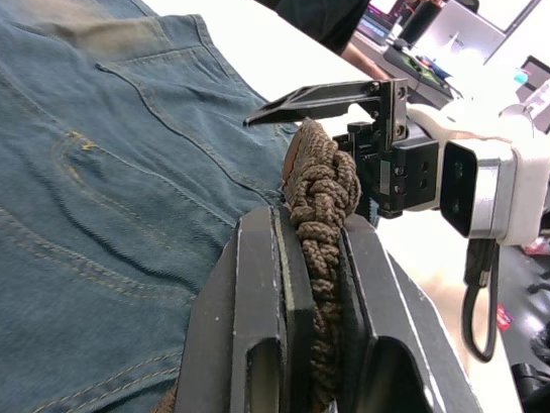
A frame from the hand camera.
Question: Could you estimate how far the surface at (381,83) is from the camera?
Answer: 8.2 in from the camera.

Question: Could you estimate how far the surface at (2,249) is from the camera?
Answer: 7.0 in from the camera.

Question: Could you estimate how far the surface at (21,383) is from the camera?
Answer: 5.8 in from the camera.

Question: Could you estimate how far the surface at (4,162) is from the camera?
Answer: 8.2 in from the camera.

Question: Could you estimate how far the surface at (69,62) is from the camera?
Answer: 11.7 in from the camera.

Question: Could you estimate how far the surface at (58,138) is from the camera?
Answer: 9.3 in from the camera.

